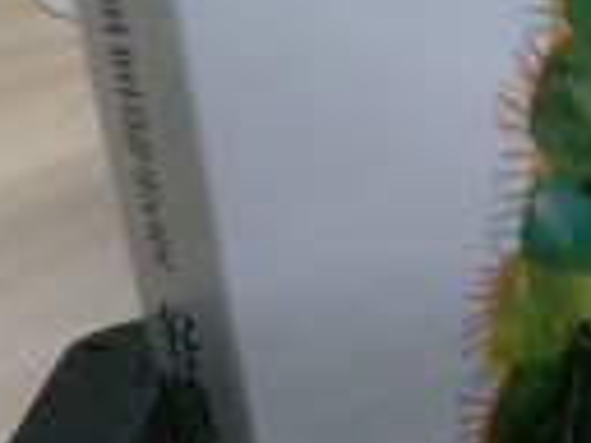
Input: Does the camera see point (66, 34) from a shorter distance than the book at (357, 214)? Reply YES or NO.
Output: NO
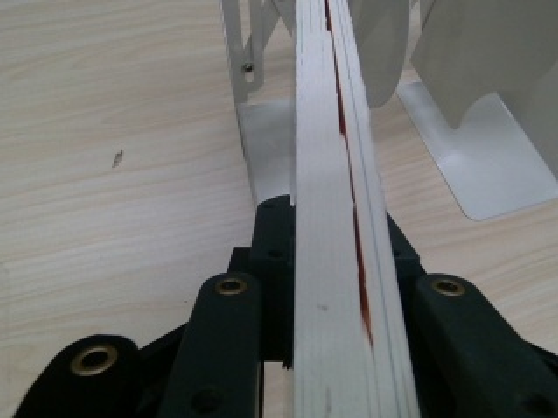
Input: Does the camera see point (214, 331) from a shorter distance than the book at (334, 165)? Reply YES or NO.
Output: YES
